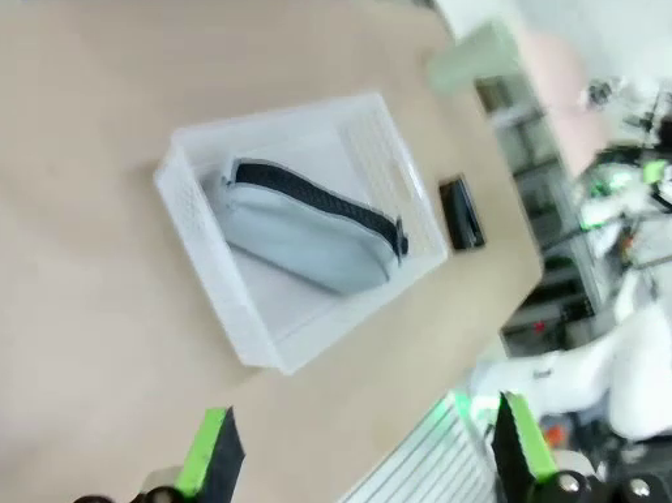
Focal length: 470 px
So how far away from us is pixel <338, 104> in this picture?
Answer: around 49.6 centimetres
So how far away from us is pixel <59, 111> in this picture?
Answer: around 36.3 centimetres
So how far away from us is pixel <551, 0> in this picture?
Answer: around 222.6 centimetres
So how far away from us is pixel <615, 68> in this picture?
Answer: around 216.3 centimetres
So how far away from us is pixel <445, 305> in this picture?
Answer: around 67.3 centimetres
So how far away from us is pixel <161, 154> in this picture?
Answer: around 42.6 centimetres
